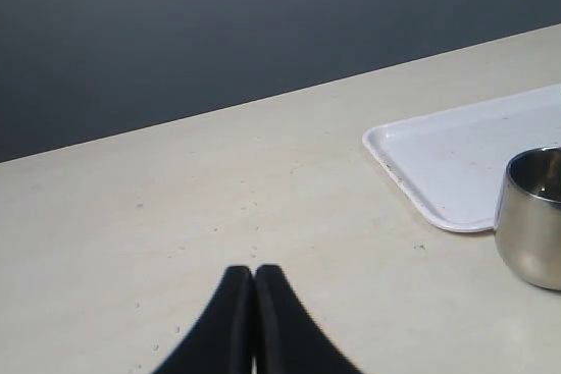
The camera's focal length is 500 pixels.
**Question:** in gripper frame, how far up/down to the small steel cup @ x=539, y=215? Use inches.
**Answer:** You'd move 2.7 in down.

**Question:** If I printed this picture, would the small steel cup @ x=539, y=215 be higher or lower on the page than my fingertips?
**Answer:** In the picture, the small steel cup @ x=539, y=215 appears higher than the fingertips.

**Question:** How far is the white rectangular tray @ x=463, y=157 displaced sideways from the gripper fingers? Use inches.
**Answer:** 8.5 in right, more or less.

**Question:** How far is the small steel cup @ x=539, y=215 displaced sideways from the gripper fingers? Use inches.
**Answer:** 7.3 in right, more or less.

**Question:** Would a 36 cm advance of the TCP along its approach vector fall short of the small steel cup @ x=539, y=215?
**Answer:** nope

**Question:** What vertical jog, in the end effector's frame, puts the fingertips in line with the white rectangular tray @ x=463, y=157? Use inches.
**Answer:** Move the gripper 3.7 in down.

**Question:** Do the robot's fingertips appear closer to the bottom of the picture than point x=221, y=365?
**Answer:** Nope.

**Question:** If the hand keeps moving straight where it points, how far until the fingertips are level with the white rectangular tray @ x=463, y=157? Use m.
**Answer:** Around 0.377 m to go.

